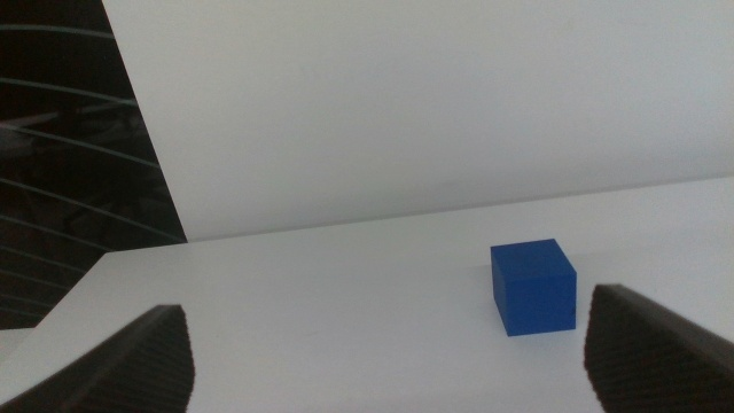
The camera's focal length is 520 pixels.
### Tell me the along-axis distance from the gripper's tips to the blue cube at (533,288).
Approximately 225 mm.

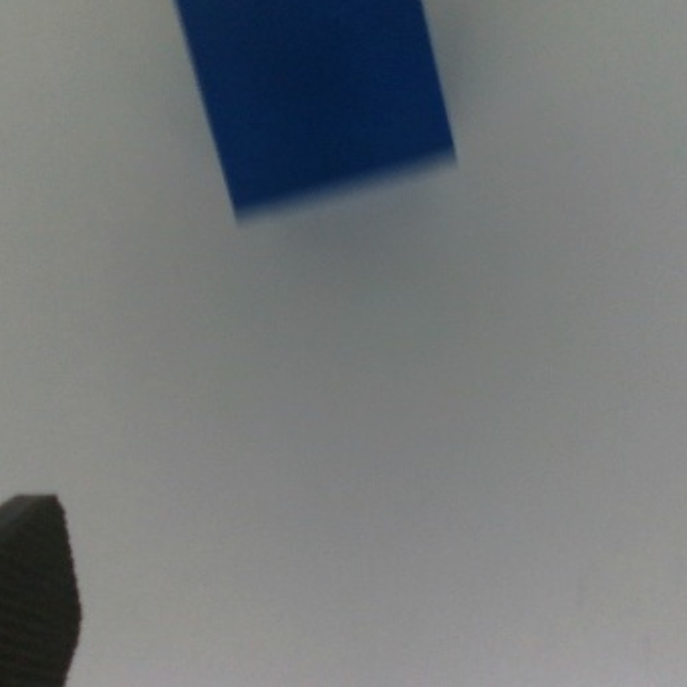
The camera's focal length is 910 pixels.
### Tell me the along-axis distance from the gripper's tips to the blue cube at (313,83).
Approximately 94 mm.

